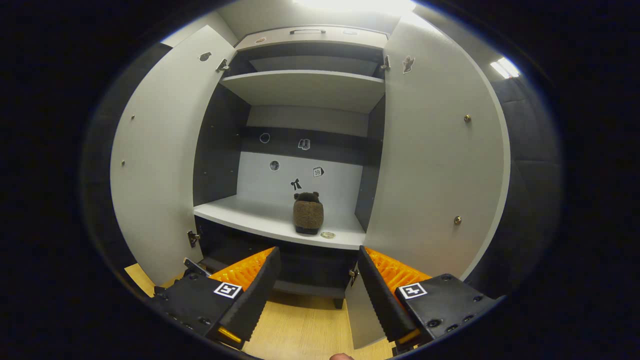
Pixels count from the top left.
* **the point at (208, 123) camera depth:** 14.2 in.
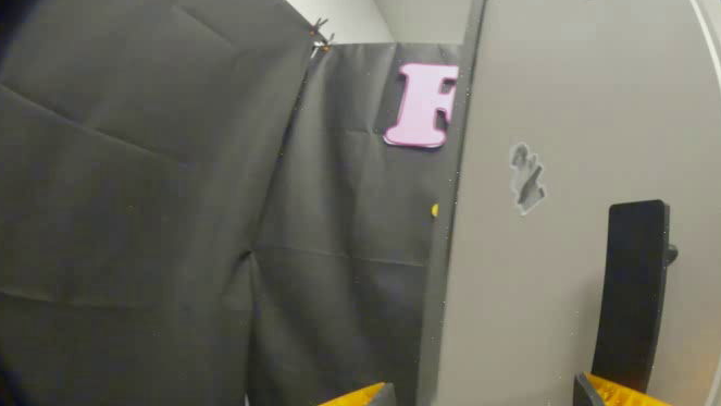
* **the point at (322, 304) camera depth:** 32.0 in.
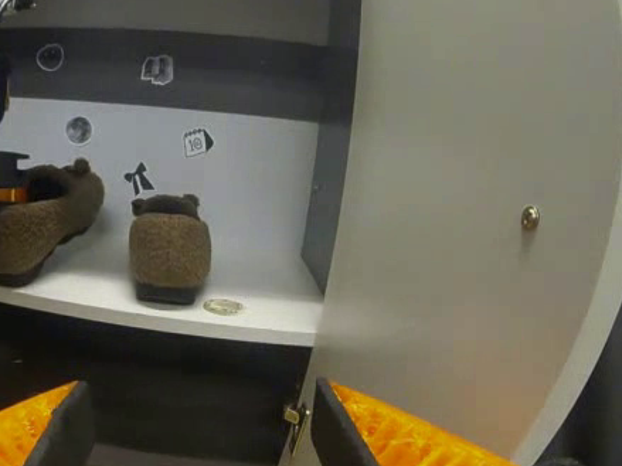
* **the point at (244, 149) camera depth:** 24.2 in.
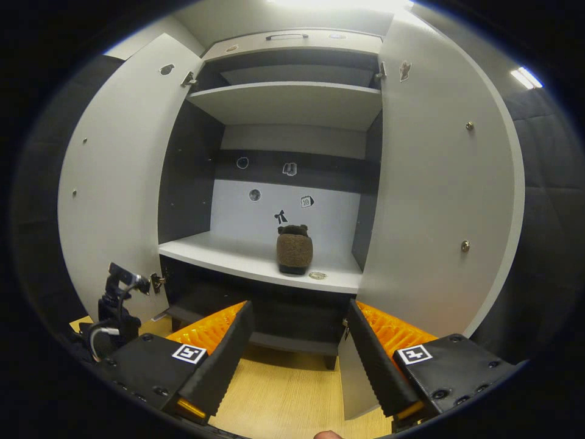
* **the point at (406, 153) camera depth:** 8.3 in.
